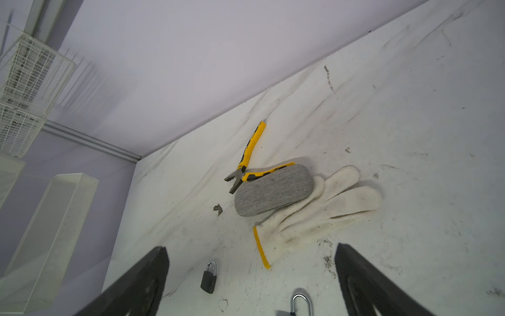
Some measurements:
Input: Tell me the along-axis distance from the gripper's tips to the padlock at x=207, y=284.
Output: around 14.5 cm
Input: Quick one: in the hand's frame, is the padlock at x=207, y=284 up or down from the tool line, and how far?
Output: down 29.2 cm
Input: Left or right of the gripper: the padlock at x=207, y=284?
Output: left
